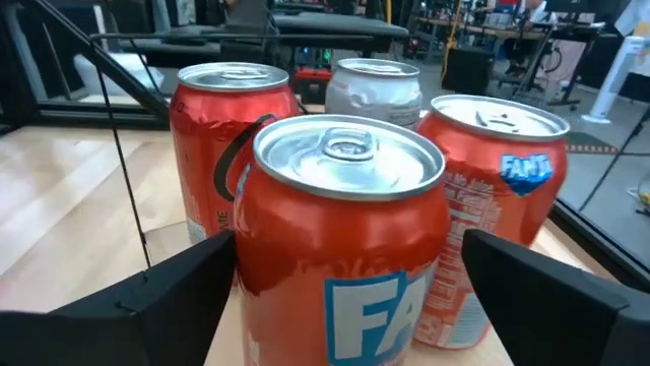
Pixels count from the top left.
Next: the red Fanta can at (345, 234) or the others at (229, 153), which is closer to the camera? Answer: the red Fanta can
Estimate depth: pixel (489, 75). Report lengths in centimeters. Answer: 311 cm
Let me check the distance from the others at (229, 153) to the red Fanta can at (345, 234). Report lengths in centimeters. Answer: 9 cm
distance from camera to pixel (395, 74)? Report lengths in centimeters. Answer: 20 cm
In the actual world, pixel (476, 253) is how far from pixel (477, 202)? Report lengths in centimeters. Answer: 5 cm
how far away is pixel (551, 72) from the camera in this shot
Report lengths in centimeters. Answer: 337 cm
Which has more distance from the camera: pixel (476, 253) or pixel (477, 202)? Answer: pixel (477, 202)
